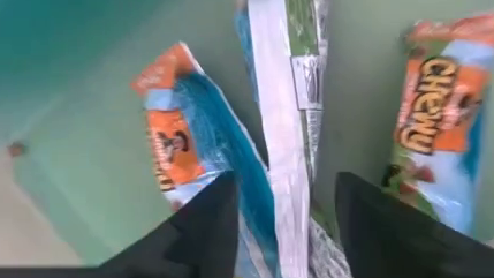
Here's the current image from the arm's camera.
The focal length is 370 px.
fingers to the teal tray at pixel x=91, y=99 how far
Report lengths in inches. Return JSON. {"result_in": 4.4}
